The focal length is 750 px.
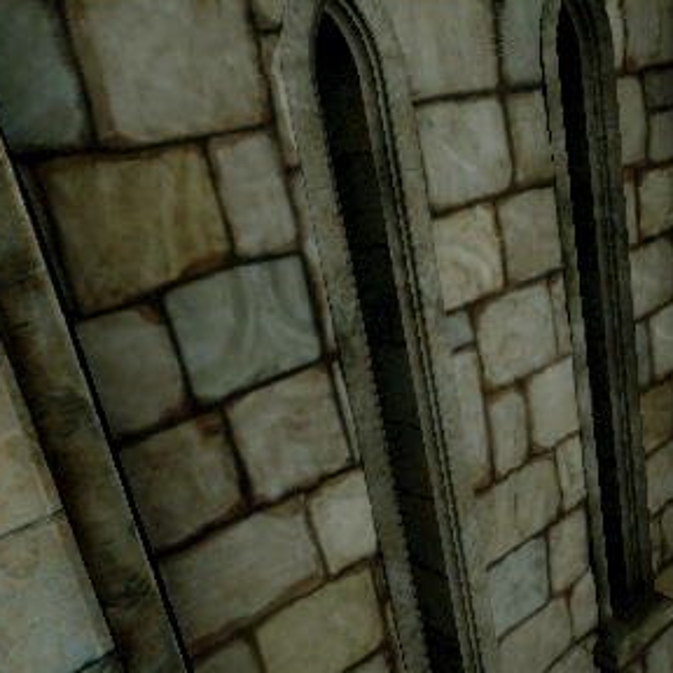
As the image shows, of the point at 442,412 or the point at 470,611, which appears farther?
the point at 470,611

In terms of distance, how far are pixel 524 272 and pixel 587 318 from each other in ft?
1.81

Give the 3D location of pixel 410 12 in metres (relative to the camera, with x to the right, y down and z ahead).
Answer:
(0.21, -0.86, 2.06)

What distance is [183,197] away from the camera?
5.69 feet

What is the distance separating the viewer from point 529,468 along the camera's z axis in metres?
2.52

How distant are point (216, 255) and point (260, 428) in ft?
1.43

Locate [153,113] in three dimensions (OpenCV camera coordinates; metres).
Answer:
(-0.38, -0.47, 1.69)

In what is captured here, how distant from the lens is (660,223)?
286cm

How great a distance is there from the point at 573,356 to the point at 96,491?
5.86 ft

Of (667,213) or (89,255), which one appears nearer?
(89,255)

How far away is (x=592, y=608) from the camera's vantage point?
2.82 metres

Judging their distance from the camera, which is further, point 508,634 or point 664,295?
point 664,295

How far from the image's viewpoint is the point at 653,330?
9.48 feet

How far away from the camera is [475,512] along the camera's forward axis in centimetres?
235

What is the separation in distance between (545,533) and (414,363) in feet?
2.95

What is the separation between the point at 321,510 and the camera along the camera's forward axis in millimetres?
2010

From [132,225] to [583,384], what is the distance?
5.54ft

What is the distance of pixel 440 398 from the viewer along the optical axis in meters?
2.22

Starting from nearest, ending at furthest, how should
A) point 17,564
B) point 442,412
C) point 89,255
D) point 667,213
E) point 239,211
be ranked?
point 17,564, point 89,255, point 239,211, point 442,412, point 667,213

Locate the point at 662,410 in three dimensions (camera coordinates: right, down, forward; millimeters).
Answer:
(1376, 313, 2983)

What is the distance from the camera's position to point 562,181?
247cm

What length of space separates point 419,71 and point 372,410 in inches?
36.9

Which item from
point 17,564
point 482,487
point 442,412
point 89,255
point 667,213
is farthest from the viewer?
point 667,213
